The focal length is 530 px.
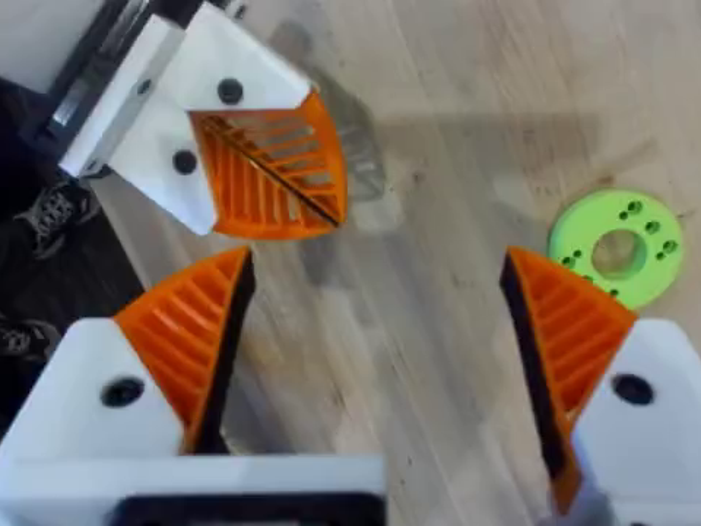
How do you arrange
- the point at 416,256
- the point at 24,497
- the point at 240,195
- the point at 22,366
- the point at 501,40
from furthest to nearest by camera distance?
the point at 22,366
the point at 416,256
the point at 501,40
the point at 240,195
the point at 24,497

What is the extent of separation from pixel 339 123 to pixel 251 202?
177 mm

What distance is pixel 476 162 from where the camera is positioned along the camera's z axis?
1.303ft

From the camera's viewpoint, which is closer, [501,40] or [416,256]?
[501,40]

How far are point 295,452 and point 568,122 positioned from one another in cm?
35.2

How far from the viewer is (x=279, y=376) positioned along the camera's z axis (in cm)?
45.8

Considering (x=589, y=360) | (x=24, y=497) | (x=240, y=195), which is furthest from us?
(x=240, y=195)

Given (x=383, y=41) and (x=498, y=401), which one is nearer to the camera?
(x=383, y=41)

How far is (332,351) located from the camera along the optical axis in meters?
0.45

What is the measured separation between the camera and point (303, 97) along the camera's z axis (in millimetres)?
221

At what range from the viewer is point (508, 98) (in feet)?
1.26

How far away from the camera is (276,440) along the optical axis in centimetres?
47.4

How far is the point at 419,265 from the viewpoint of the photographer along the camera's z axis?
1.382ft

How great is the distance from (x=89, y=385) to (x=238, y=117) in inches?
5.43

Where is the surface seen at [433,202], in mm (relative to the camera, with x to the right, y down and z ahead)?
(63, -47, 408)

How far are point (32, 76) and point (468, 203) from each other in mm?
293

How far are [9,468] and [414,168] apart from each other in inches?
13.18

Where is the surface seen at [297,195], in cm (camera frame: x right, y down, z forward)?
(-2.4, -3.1, 24.5)

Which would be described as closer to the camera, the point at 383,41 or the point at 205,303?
the point at 205,303

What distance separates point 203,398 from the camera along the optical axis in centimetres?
13.3

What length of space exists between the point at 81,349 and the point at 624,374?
0.442 feet

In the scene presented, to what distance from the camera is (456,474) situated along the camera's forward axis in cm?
46.3

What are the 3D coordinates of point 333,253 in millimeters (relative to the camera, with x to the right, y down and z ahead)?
(-13, -8, 426)
